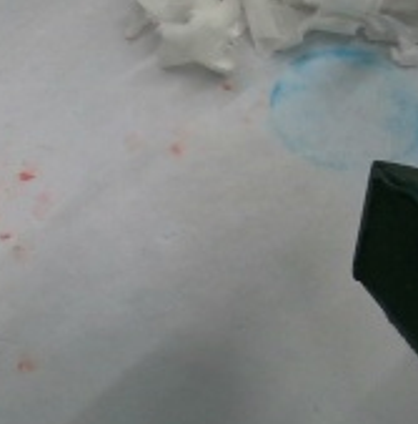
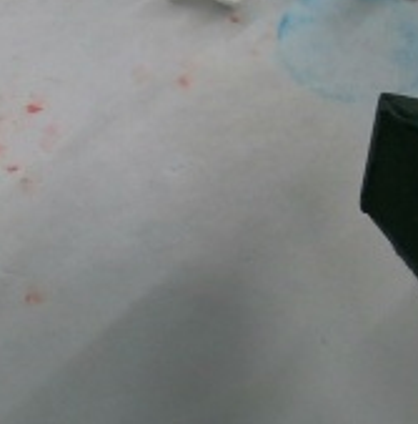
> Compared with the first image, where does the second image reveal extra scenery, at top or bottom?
bottom
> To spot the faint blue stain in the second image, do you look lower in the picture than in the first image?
no
